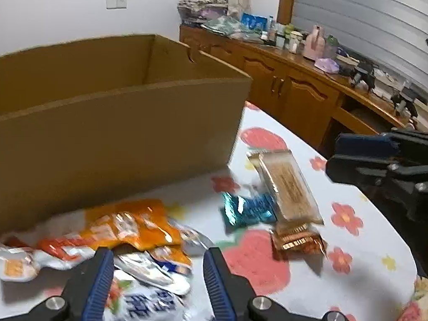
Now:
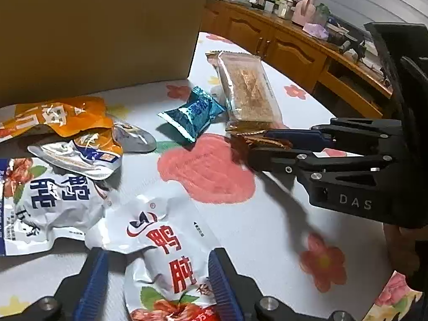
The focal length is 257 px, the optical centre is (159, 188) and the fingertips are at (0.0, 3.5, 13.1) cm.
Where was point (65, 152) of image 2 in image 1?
[144, 264]
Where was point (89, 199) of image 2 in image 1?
[175, 309]
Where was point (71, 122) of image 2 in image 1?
[144, 235]
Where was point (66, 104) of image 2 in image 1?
[136, 215]
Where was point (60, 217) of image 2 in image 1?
out of view
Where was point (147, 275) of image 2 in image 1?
out of view
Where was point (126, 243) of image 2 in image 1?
out of view
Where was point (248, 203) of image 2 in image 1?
[285, 290]
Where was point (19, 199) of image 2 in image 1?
[116, 310]
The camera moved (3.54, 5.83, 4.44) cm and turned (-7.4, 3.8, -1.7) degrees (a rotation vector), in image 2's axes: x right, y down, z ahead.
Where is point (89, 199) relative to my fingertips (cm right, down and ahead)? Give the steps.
Match in image 1: (175, 309)
Lens distortion: too large to triangulate
Depth by eye ≈ 13.7 cm
Right of the camera = (x - centre x) * depth / focal length = (89 - 159) * 13.7 / 257 = -3.7 cm
Down from the camera = (y - centre y) * depth / focal length = (199 - 188) * 13.7 / 257 = 0.6 cm
Offset = (right, down, depth) - fingertips = (-3.7, 0.6, 13.7) - (0.0, 3.5, 13.1) = (-3.7, -2.9, 0.6) cm
Is that point where the fingertips would close? no
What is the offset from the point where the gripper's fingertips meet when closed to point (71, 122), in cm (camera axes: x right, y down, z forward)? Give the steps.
Match in image 1: (144, 235)
Lens distortion: small
Corrected for the turn = (144, 235) rotated by (7.4, -3.8, 1.7) degrees = (126, 201)
Parallax in y = 201 - 122 = 79 px
Pixels from centre = 201 - 188 = 13 px
Depth = (focal length * move down - pixels from centre * move ahead) / parallax = (257 * 5.83 - 13 * 4.44) / 79 = (1498.31 - 57.72) / 79 = 1440.59 / 79 = 18.2 cm
Right of the camera ≈ -6.6 cm
Down from the camera ≈ -5.0 cm
Offset = (right, down, depth) - fingertips = (-6.6, -5.0, 18.2) - (0.0, 3.5, 13.1) = (-6.6, -8.5, 5.1) cm
Is that point where the fingertips would close? no
